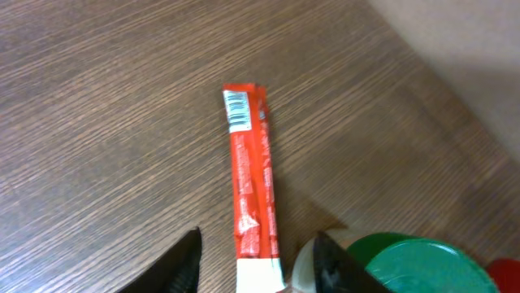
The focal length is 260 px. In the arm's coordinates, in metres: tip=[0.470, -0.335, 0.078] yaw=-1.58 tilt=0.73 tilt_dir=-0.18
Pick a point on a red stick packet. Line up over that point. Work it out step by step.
Red stick packet: at (258, 268)
Going straight down, the gripper lands at: (238, 233)
Error right in the image: about 0.013 m
Error up in the image: about -0.021 m
Image right, in the arm's axes = (cos(yaw), sin(yaw)) = (cos(-1.58), sin(-1.58)) = (-0.009, -1.000)
Image up, in the arm's axes = (-sin(yaw), cos(yaw)) = (1.000, -0.009)
Move = error right * image right + error up * image up = 0.013 * (-0.009, -1.000) + (-0.021) * (1.000, -0.009) = (-0.021, -0.013) m
New position = tip + move = (0.470, -0.335) + (-0.021, -0.013) = (0.449, -0.348) m
Distance to move = sqrt((-0.021)^2 + (-0.013)^2) = 0.025 m
Lined up already (within 0.02 m)? 0.025 >= 0.02, so no
